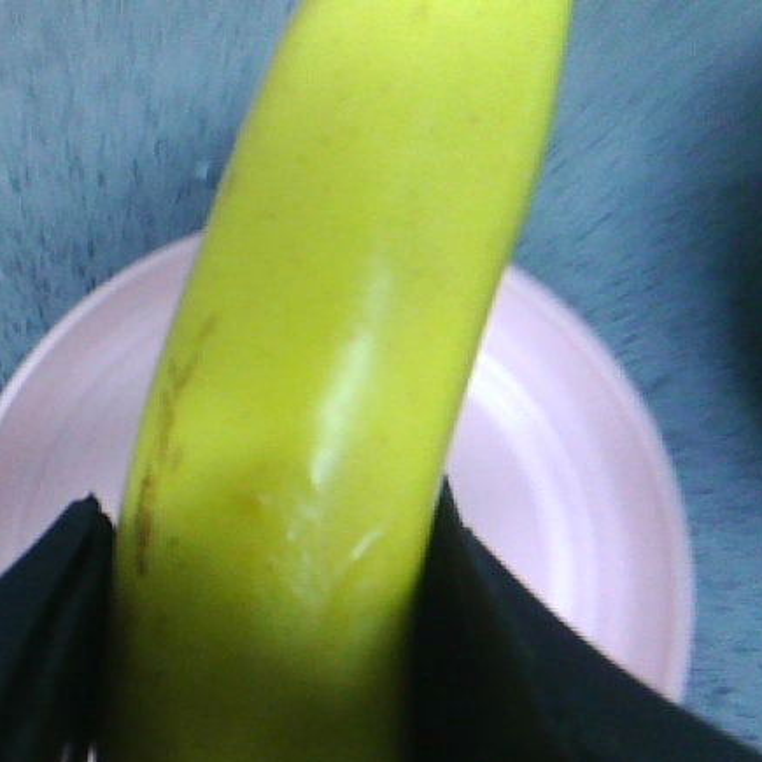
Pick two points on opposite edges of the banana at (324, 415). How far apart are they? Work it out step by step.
Physical span ~ 3.7 cm
Endpoints: (155, 379), (446, 442)
Apparent span = sqrt((446 - 155)**2 + (442 - 379)**2) = 298 px
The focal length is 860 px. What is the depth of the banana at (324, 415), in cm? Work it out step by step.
Distance from the camera = focal length * physical span / apparent span = 860 * 3.7 / 298 = 10.7 cm
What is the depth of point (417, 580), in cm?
10.7
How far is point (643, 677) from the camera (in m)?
0.241
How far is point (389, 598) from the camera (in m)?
0.101
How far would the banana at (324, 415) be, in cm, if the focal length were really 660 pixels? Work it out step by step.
Distance from the camera = focal length * physical span / apparent span = 660 * 3.7 / 298 = 8.2 cm
